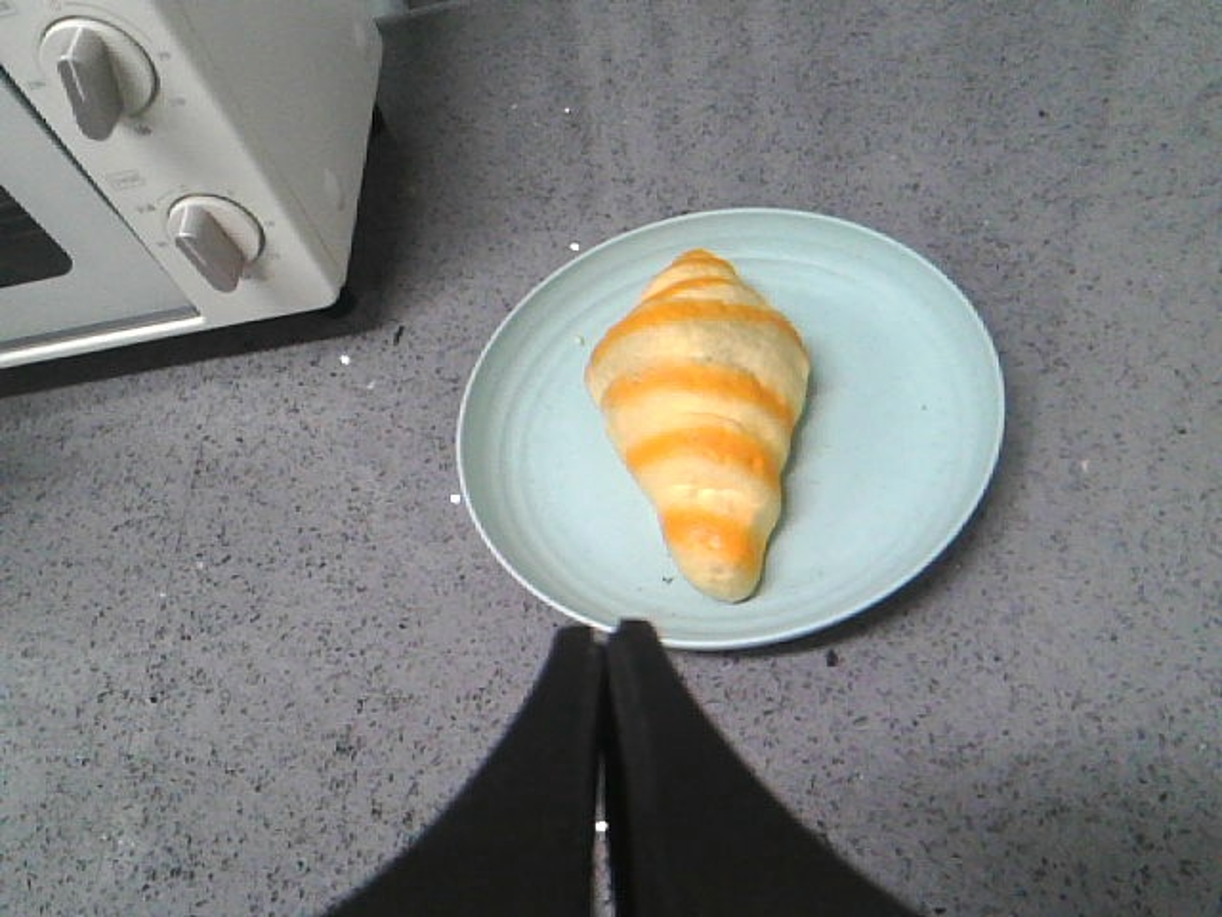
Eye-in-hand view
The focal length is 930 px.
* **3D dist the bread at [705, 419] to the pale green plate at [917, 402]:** 88 mm
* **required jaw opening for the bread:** 78 mm
